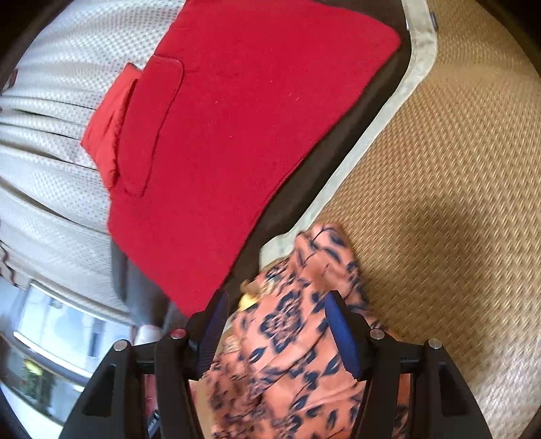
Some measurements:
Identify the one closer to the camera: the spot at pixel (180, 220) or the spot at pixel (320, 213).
the spot at pixel (320, 213)

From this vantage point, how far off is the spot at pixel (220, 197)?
16.5 inches

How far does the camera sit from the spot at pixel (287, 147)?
13.5 inches

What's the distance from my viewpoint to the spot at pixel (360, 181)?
10.6 inches

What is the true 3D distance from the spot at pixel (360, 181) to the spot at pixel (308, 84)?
7.8 inches

